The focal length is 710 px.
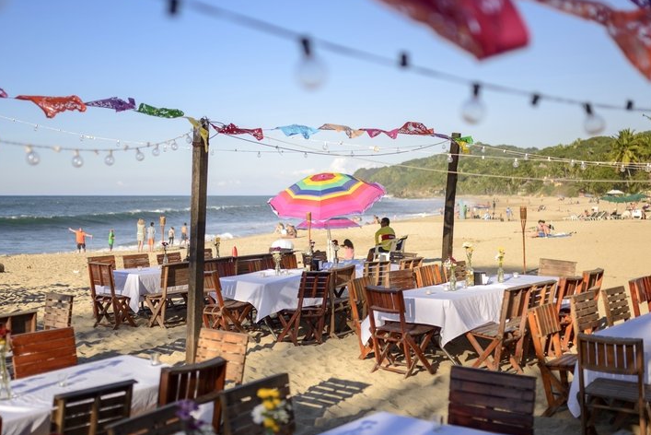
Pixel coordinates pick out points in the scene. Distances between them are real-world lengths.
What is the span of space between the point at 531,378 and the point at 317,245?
25.4 m

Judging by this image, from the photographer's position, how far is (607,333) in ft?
20.1

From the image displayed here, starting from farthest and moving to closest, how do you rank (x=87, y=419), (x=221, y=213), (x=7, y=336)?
(x=221, y=213) > (x=7, y=336) > (x=87, y=419)

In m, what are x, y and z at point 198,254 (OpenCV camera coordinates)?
(-1.39, 0.41, 7.70)

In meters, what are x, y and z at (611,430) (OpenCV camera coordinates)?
(2.25, 1.68, 5.75)

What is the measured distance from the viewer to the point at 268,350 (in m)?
8.78

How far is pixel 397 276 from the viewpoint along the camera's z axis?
939 cm

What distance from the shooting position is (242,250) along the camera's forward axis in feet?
97.6

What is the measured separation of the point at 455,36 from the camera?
2.32 metres

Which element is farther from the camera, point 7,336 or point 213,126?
point 213,126

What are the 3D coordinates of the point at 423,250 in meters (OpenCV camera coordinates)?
(3.61, 1.21, 26.67)

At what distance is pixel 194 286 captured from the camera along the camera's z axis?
768cm

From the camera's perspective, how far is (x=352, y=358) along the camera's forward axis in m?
8.36

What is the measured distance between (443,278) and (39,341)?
5936 mm

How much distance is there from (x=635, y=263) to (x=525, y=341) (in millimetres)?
10557

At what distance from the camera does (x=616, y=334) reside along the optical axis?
6.09 m

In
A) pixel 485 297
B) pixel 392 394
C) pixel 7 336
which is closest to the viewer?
pixel 7 336

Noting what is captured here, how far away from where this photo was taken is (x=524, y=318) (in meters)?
7.44

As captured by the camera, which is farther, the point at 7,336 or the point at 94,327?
the point at 94,327

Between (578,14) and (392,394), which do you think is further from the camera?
(392,394)

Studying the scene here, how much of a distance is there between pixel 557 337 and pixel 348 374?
2.33m

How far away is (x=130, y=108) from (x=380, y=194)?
4.87 m

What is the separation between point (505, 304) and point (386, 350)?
4.65ft
